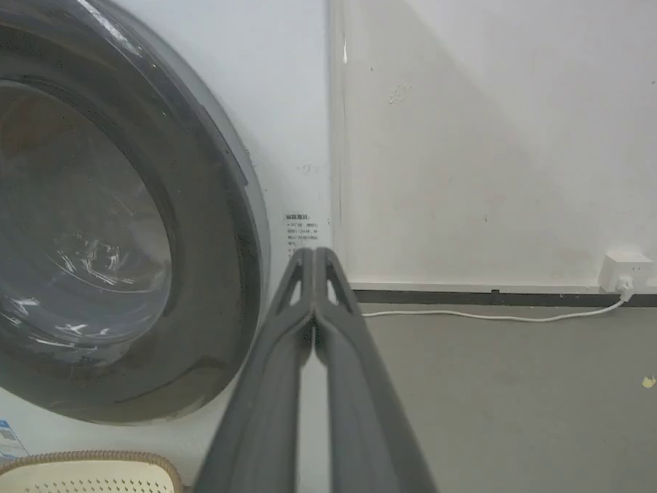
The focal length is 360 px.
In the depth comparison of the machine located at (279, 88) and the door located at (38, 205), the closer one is the machine.
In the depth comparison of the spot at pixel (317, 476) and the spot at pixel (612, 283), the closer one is the spot at pixel (317, 476).
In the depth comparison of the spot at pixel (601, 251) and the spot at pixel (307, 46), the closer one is the spot at pixel (307, 46).
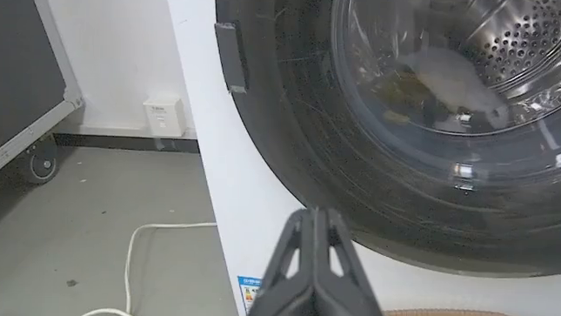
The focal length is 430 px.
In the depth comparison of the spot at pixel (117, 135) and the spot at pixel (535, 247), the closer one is the spot at pixel (535, 247).
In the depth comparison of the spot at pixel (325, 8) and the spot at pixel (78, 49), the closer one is the spot at pixel (325, 8).
